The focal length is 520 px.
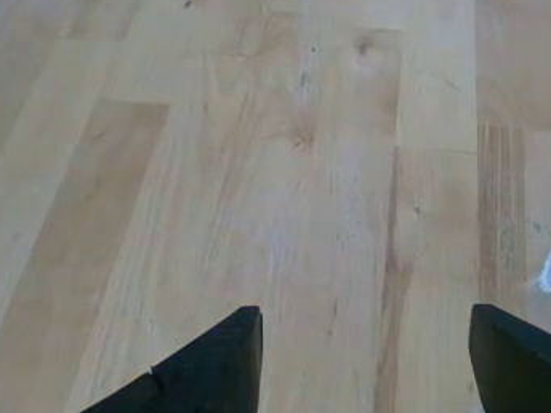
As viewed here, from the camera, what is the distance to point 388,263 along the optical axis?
0.848ft

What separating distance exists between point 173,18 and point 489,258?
265 mm

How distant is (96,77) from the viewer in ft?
1.143

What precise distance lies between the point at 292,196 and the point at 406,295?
82mm

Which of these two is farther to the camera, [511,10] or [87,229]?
[511,10]

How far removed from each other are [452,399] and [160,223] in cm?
17.2

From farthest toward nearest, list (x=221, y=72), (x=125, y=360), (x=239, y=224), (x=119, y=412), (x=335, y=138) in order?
(x=221, y=72) → (x=335, y=138) → (x=239, y=224) → (x=125, y=360) → (x=119, y=412)

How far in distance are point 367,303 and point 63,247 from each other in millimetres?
163

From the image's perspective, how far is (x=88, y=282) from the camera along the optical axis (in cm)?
27.1

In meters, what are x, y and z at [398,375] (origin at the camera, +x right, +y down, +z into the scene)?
(0.056, 0.077, 0.229)

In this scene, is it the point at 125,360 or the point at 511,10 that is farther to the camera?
the point at 511,10

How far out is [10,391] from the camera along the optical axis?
0.245 metres

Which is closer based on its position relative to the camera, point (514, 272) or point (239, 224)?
point (514, 272)

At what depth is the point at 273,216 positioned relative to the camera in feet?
0.919

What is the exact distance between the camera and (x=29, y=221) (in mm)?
294

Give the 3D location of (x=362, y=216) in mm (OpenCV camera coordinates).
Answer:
(47, 6, 274)

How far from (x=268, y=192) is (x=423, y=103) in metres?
0.111

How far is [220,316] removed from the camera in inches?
9.99

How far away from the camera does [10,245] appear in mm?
287

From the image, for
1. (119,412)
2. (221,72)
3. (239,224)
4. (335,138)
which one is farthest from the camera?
(221,72)

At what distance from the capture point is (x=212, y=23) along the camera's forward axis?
0.366 metres

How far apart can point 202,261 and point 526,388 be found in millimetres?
207

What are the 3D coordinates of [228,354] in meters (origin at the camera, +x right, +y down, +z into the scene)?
(-0.007, 0.023, 0.080)
